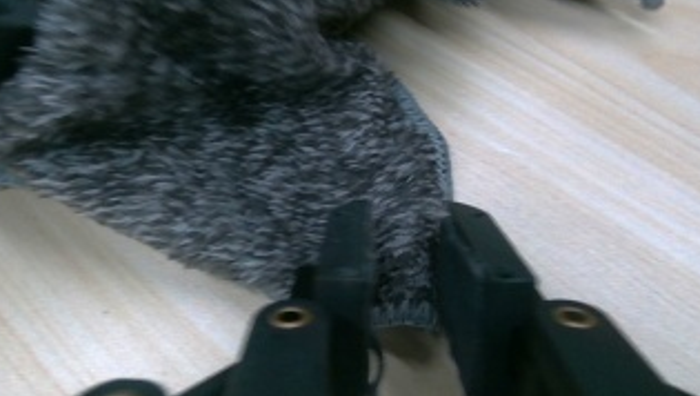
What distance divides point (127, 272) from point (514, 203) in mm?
96

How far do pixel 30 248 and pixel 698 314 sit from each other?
0.525 feet

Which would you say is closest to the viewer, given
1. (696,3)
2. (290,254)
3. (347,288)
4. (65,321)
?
(347,288)

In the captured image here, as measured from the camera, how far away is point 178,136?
10.1 cm

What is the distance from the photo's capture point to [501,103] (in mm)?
132

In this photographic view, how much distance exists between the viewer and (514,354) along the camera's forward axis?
0.07m

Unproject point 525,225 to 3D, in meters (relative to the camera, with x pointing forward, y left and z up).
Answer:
(0.116, -0.043, -0.007)

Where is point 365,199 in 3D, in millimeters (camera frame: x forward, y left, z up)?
(98, -3, 0)

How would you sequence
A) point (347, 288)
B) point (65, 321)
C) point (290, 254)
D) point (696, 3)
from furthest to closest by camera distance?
point (696, 3) → point (65, 321) → point (290, 254) → point (347, 288)

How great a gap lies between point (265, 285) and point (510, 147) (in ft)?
0.24

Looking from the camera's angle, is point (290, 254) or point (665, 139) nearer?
point (290, 254)

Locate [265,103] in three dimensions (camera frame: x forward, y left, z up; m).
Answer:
(0.110, 0.019, 0.021)

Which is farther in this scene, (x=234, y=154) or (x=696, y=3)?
(x=696, y=3)

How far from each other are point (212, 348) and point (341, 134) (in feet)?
0.18

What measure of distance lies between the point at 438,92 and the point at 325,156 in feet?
0.15

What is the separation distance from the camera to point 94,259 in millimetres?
121

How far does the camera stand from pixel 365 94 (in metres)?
0.12

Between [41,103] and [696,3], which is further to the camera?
[696,3]

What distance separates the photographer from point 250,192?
0.10m

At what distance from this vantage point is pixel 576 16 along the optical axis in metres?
0.14

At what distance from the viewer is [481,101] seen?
133 mm

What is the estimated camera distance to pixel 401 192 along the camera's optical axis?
99 millimetres

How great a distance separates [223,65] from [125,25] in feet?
0.06
